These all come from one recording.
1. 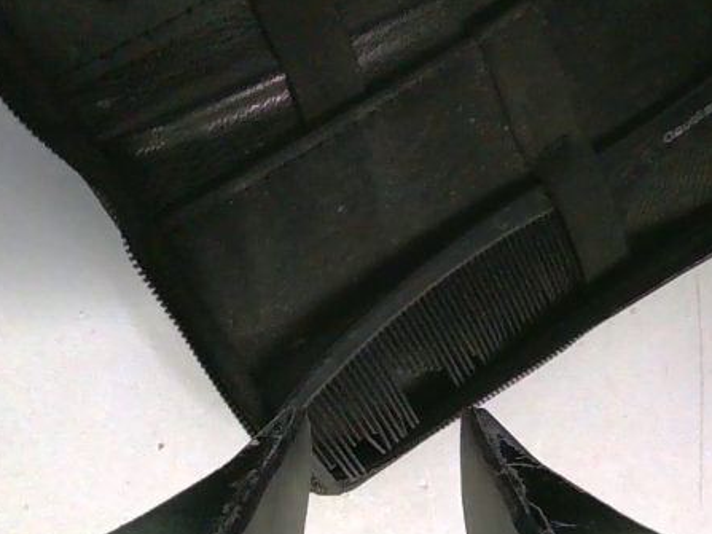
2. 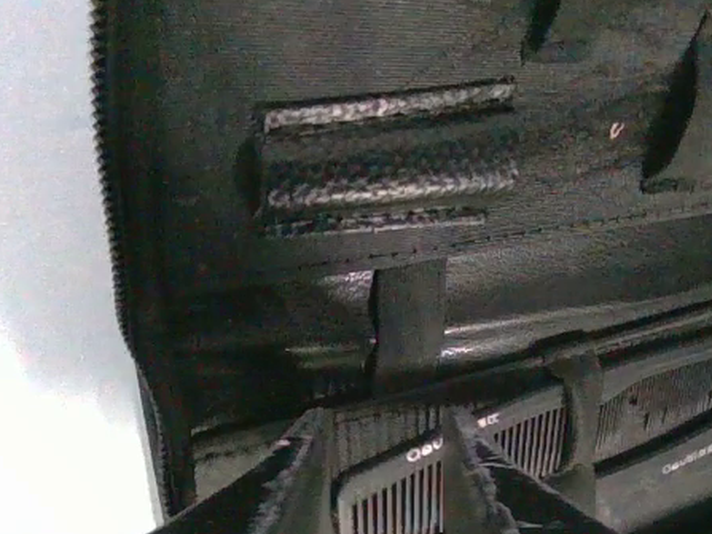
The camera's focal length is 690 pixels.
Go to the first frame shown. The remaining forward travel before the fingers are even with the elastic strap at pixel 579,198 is 7.4 centimetres.
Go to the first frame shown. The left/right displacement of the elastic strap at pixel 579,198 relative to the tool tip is 5.5 centimetres to the right.
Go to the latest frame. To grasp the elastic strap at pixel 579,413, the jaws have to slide right.
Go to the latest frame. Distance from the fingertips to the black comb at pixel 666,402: 10.5 centimetres.
